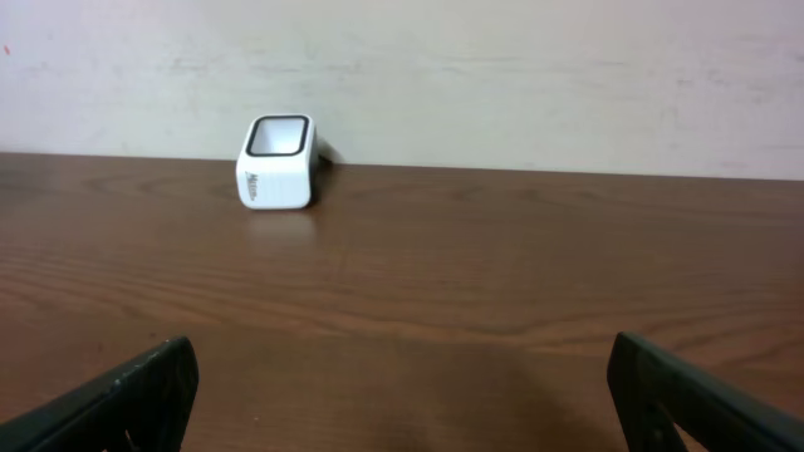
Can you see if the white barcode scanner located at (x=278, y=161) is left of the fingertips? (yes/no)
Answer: yes
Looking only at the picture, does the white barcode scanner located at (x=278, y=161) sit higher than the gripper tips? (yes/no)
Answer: yes
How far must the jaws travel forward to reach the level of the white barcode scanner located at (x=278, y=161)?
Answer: 39.3 centimetres
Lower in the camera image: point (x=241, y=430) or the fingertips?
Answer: point (x=241, y=430)
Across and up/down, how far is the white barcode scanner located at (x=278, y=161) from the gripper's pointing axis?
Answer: 14.4 centimetres left, then 6.0 centimetres down
